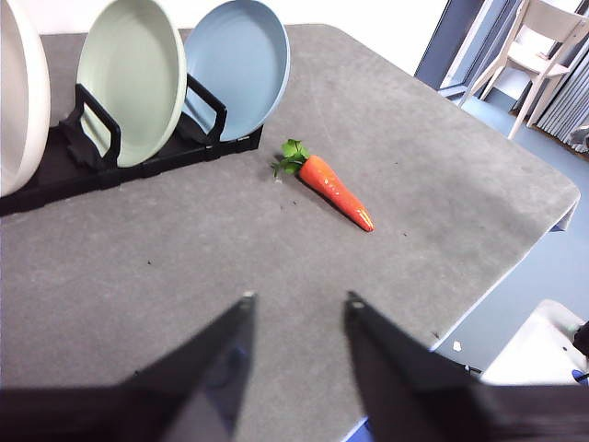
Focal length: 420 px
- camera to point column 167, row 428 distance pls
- 6.7 cm
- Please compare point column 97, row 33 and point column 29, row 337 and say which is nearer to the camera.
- Point column 29, row 337
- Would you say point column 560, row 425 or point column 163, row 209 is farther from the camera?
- Point column 163, row 209
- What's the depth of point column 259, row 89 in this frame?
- 57.8 cm
